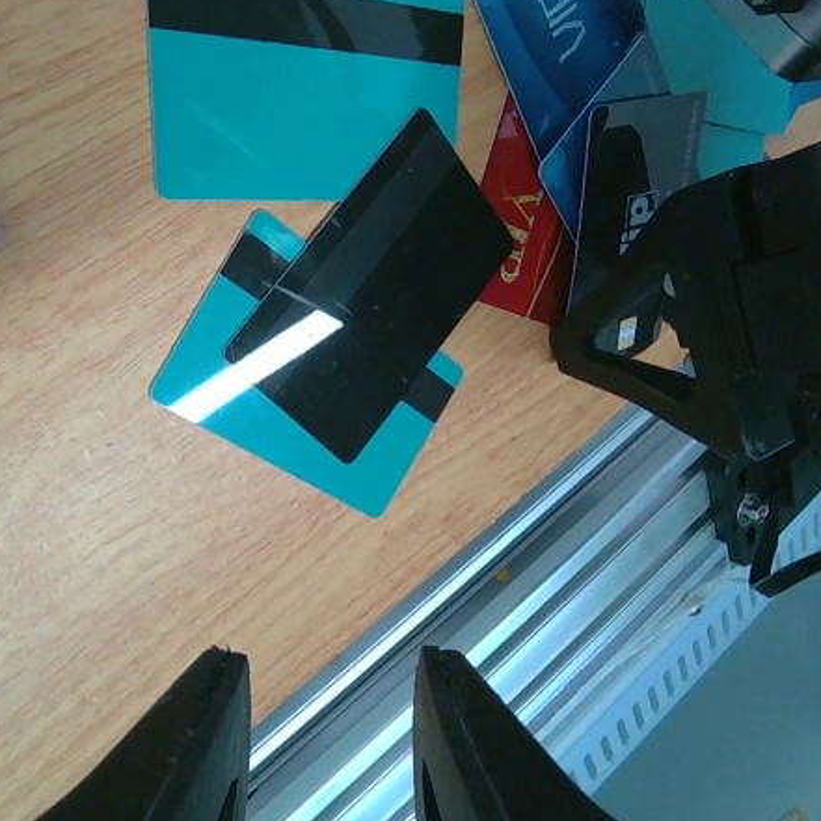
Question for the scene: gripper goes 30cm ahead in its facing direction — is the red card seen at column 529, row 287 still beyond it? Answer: no
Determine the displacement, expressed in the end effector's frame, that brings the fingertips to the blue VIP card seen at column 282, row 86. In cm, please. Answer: 1.3cm to the left; 7.0cm up; 11.7cm forward
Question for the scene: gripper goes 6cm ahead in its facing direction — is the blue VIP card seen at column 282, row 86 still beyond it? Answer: yes
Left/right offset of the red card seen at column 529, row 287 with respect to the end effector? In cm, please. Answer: 6.0cm to the right
